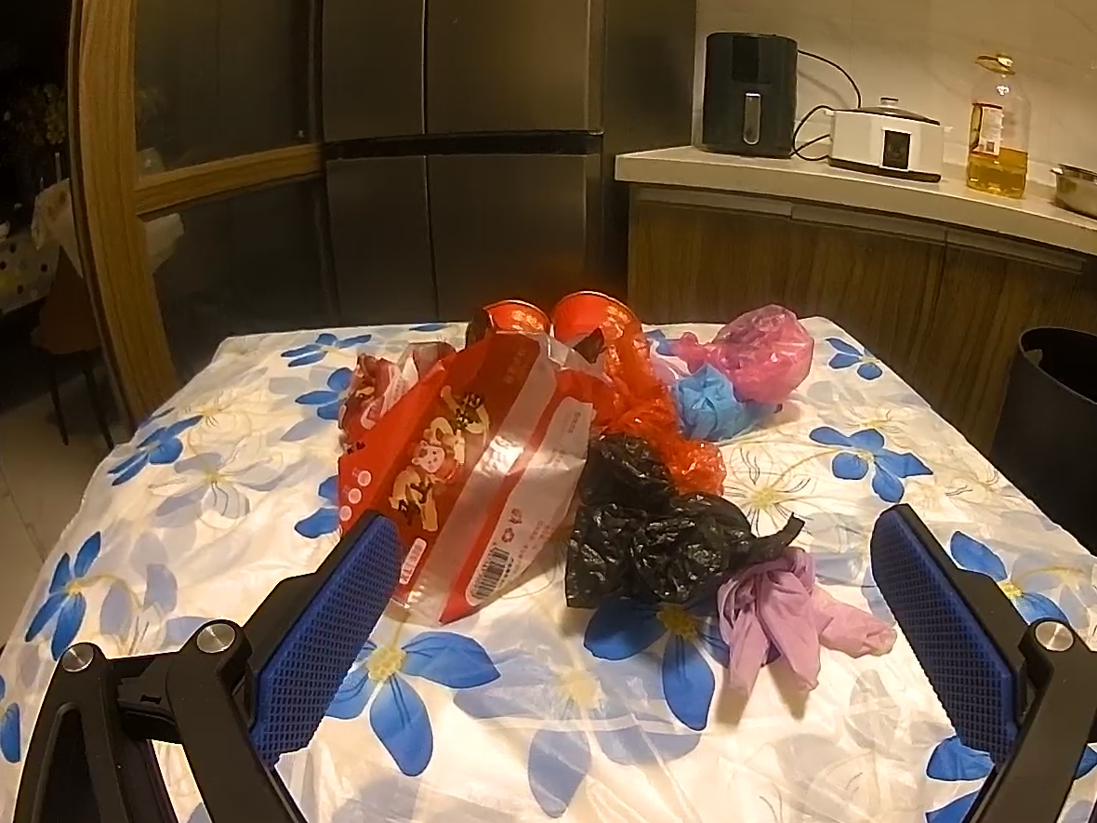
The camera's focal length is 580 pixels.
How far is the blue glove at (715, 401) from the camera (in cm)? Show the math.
Physical size ≈ 5.6 cm
Edge pixels: (698, 369), (734, 436)
Apparent size = √((734 − 698)² + (436 − 369)²) = 76 px
Distance = focal length × physical size / apparent size = 580 × 5.6 / 76 = 42.7 cm
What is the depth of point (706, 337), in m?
0.644
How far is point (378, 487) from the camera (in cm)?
25.5
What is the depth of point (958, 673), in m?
0.070
